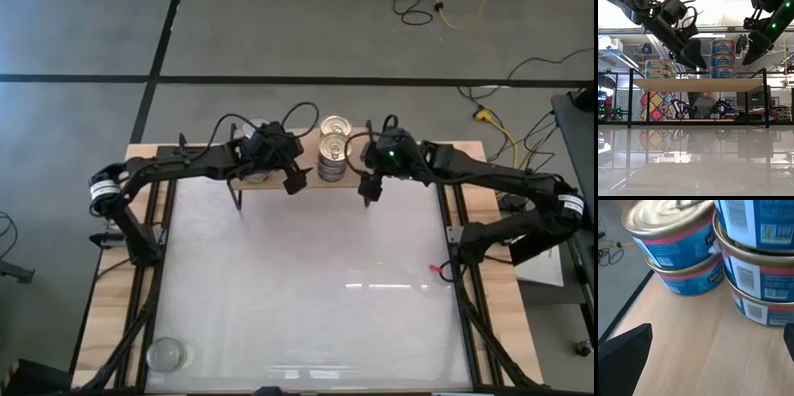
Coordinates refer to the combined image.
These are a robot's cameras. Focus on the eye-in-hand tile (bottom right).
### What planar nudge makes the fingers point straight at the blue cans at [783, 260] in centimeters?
right by 3.1 cm; up by 4.3 cm

